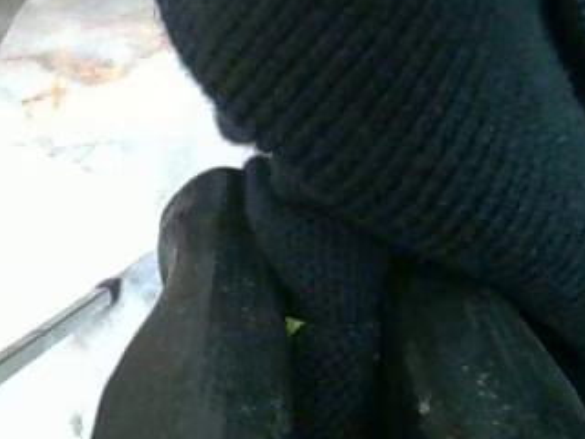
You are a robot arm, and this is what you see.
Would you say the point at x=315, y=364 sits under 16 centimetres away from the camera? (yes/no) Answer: Yes.
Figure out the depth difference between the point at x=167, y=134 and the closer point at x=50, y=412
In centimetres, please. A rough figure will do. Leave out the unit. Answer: 14
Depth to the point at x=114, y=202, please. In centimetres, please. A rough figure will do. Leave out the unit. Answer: 91
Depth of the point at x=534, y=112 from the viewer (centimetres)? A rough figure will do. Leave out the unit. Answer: 6
